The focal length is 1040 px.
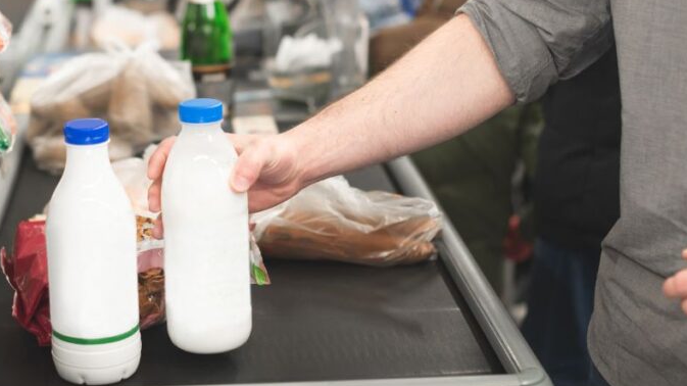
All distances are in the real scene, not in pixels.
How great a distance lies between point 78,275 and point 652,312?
755mm

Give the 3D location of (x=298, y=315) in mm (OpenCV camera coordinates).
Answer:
(-63, 170, 1448)

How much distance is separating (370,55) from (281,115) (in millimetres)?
728

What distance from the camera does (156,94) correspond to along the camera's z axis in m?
2.12

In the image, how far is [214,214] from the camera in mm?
1191

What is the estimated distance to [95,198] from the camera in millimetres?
1132

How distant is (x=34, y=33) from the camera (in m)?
3.18

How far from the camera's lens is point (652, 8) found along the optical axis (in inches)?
53.7

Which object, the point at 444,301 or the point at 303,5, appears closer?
the point at 444,301

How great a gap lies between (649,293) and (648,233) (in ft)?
0.27

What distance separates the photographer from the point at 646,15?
53.9 inches

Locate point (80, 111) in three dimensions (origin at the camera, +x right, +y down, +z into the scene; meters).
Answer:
(-0.53, -0.16, 2.07)

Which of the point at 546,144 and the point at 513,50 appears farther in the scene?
the point at 546,144

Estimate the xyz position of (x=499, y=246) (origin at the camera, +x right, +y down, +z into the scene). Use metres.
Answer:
(0.51, 0.17, 3.43)

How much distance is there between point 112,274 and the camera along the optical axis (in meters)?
1.16

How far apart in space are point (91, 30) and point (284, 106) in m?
1.08

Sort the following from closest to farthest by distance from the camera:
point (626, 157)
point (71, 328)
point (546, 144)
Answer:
1. point (71, 328)
2. point (626, 157)
3. point (546, 144)

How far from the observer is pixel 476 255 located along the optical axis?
337 centimetres

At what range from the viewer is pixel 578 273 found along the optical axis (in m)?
2.66

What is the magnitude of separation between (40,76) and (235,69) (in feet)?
1.91

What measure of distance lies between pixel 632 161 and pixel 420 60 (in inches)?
12.7

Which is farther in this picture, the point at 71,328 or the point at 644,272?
the point at 644,272

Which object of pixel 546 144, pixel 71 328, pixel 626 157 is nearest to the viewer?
pixel 71 328
